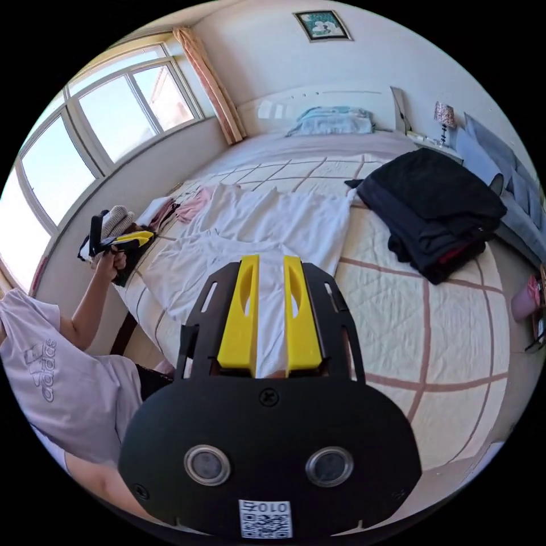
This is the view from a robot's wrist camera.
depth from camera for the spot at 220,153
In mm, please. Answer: 1576 millimeters, roughly.
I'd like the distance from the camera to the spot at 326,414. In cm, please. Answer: I'd estimate 4.0 centimeters.
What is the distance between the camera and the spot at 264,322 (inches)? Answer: Its depth is about 11.8 inches.
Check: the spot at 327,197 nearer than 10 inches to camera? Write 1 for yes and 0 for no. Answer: 0
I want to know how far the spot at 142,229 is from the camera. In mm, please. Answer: Roughly 663 millimeters from the viewpoint.
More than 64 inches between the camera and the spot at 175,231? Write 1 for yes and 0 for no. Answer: 0
